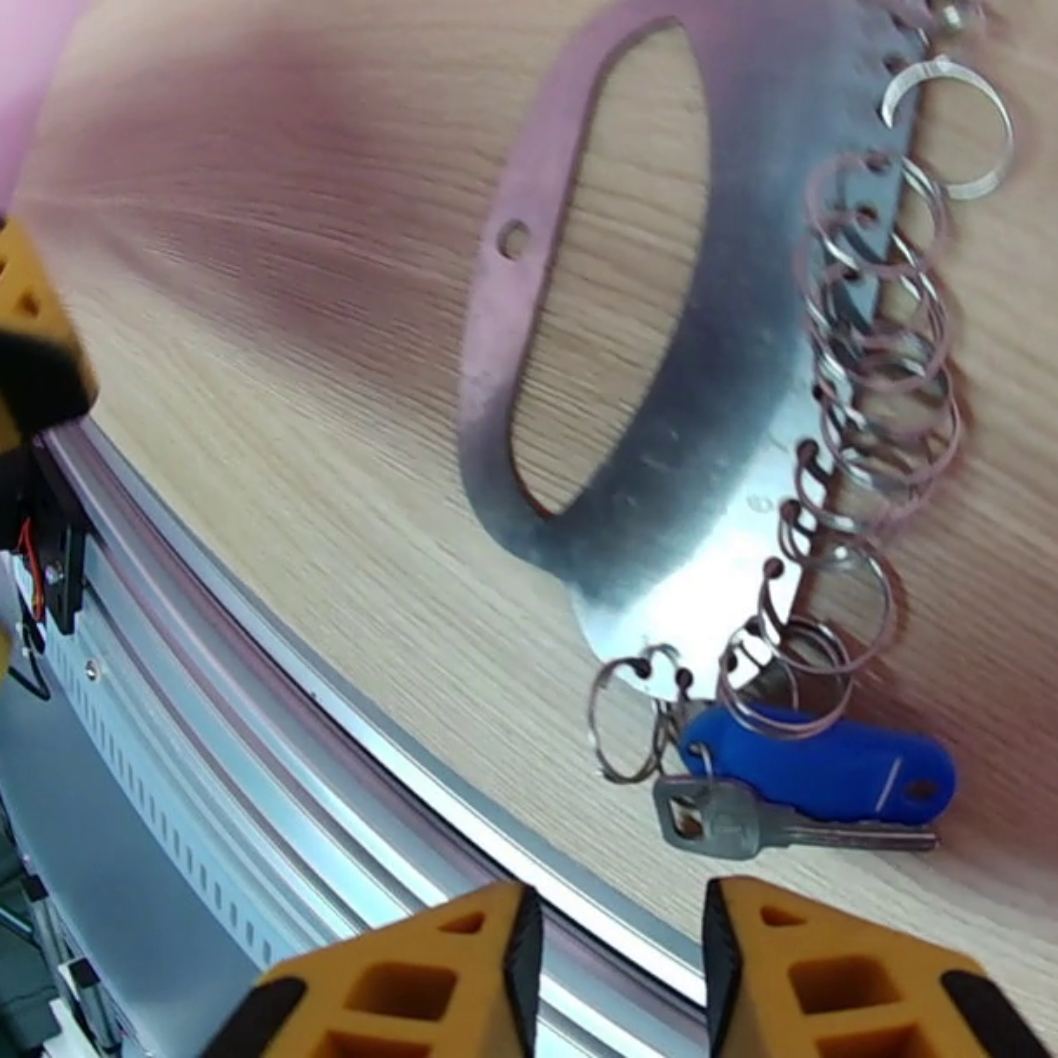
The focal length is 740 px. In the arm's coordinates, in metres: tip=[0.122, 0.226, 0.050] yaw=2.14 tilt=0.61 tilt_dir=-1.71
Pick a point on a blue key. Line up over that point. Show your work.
Blue key: at (823, 773)
Where the gripper would land: (721, 812)
Gap right in the image ≈ 0.018 m
Gap up in the image ≈ 0.011 m
Image right, in the arm's axes = (cos(yaw), sin(yaw)) = (cos(2.14), sin(2.14)) = (-0.539, 0.842)
Image up, in the arm's axes = (-sin(yaw), cos(yaw)) = (-0.842, -0.539)
Move = gap right · image right + gap up · image up = 0.018 · (-0.539, 0.842) + 0.011 · (-0.842, -0.539) = (-0.019, 0.009) m
Target = tip + move = (0.122, 0.226) + (-0.019, 0.009) = (0.103, 0.235) m
Distance to move = √((-0.019)² + 0.009²) = 0.021 m
Lined up before moving (within 0.02 m)? 0.021 ≥ 0.02, so no
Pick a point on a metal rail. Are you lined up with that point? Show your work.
Metal rail: at (326, 747)
Where the gripper would land: (721, 812)
Gap right in the image ≈ -0.117 m
Gap up in the image ≈ -0.014 m, after correcting for the viewing angle (in raw pixels, the point is above the landing spot)
Image right, in the arm's axes = (cos(yaw), sin(yaw)) = (cos(2.14), sin(2.14)) = (-0.539, 0.842)
Image up, in the arm's axes = (-sin(yaw), cos(yaw)) = (-0.842, -0.539)
Move = gap right · image right + gap up · image up = -0.117 · (-0.539, 0.842) + (-0.014) · (-0.842, -0.539) = (0.075, -0.091) m
Target = tip + move = (0.122, 0.226) + (0.075, -0.091) = (0.197, 0.135) m
Distance to move = √(0.075² + (-0.091)²) = 0.118 m
Lined up (within 0.02 m)? 0.118 ≥ 0.02, so no
